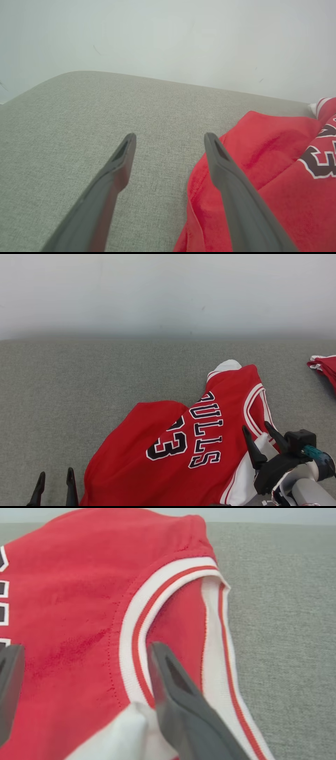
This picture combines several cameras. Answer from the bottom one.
> What's the depth of the spot at pixel (99, 517) in this frame? No need to be exact.
The depth is 196mm.
> Please report the distance between the lens and the red cloth near (70, 601). No need to be exact.
164mm, roughly.
> The spot at pixel (295, 678) or the spot at pixel (114, 665), farther from camera?
The spot at pixel (295, 678) is deeper.
> please estimate depth for the spot at pixel (95, 601)
No need to be exact.
171mm, roughly.
> In the actual world, the spot at pixel (114, 665) is how far from the red cloth near (70, 601)? No need to be exact.
About 42mm.
> Kindly provide the distance between the spot at pixel (103, 628) and the spot at pixel (95, 601). No need to be exact.
Approximately 16mm.
> If you stretched a string from the spot at pixel (154, 530) straight to the spot at pixel (279, 703), how long would it be? No need to be exact.
Estimated: 123mm.
> Could you check if the spot at pixel (103, 628) is closer to the camera than 200mm?
Yes.
